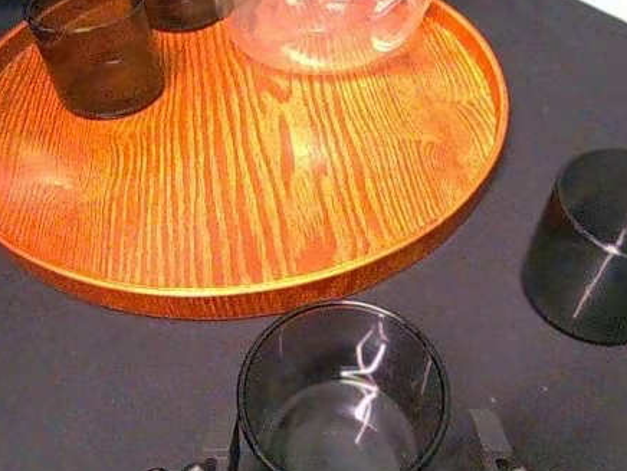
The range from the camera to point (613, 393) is 9.0 inches.
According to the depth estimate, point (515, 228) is 11.3 inches from the camera.
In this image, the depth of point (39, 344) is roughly 9.9 inches.
